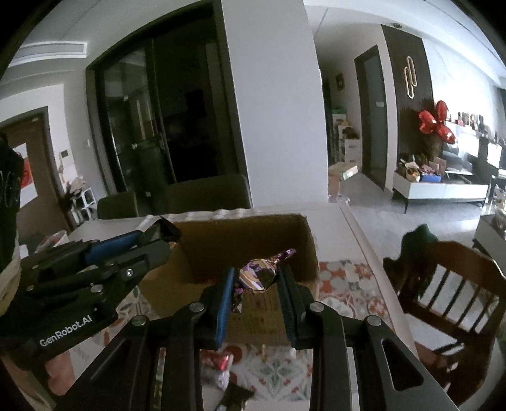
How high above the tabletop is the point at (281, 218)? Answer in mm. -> 145
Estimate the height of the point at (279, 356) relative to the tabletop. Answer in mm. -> 0
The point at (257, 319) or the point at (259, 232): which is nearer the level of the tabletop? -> point at (257, 319)
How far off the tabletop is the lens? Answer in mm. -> 298
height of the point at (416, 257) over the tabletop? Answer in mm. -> 16
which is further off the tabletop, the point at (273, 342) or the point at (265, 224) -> point at (265, 224)
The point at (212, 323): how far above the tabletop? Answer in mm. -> 228
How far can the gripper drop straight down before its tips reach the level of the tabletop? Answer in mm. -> 204
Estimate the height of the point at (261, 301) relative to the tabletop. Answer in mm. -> 130
